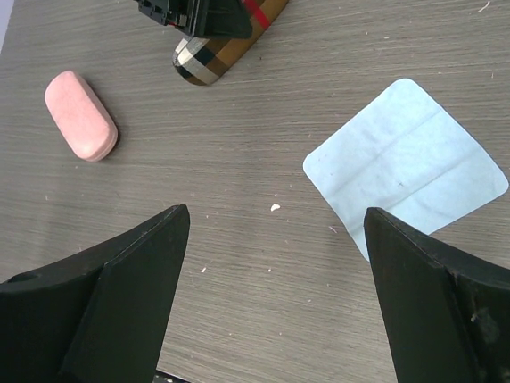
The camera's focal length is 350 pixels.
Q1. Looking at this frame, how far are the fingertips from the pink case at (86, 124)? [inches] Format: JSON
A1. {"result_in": 15.8}

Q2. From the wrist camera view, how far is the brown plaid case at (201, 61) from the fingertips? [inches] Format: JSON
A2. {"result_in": 11.0}

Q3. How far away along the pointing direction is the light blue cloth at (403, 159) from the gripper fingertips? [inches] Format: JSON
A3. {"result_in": 5.2}

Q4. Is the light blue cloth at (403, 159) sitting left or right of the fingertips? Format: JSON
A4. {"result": "right"}

